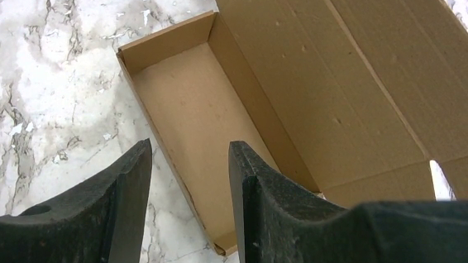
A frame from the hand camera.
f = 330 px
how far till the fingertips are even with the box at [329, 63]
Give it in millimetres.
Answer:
76 millimetres
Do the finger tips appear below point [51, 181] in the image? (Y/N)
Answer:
N
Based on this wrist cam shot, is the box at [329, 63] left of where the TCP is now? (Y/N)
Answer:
N
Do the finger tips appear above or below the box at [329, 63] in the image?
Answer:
below
